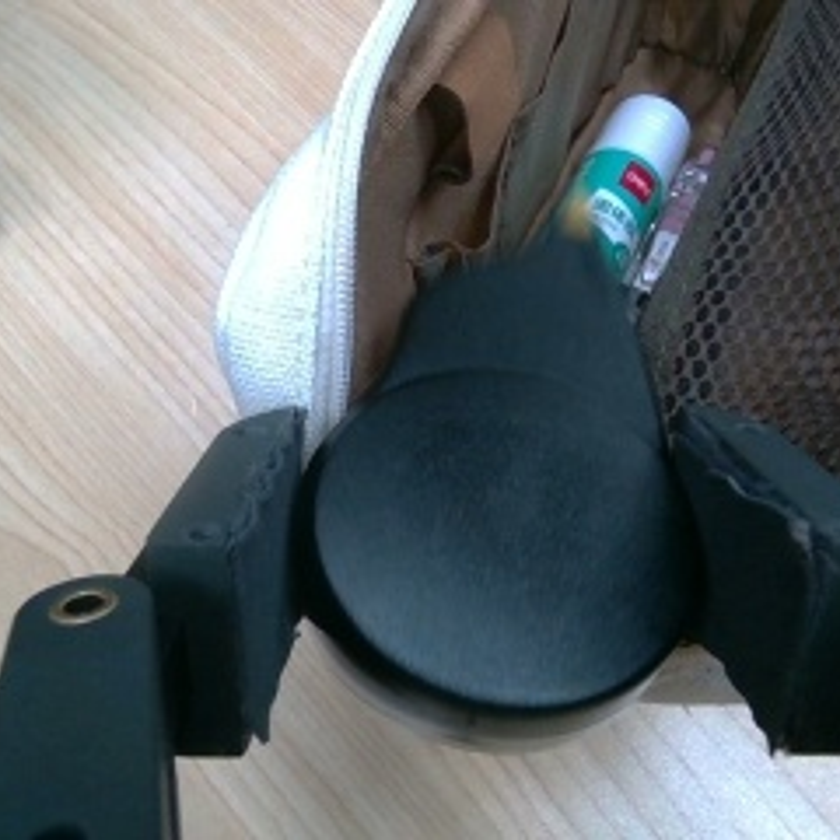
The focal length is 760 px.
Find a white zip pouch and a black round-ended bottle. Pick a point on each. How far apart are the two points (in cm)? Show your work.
White zip pouch: pixel (288, 264), depth ≈ 11.5 cm
Black round-ended bottle: pixel (498, 526), depth ≈ 8.3 cm
Difference in the image plane ≈ 4.5 cm
Depth difference = 11.5 − 8.3 = 3.2 cm
Straight-line distance = √(difference in the image plane² + depth difference²) = √(4.5² + 3.2²) = 5.5 cm
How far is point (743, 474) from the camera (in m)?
0.081
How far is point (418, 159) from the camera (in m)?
0.139
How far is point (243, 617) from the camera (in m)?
0.068
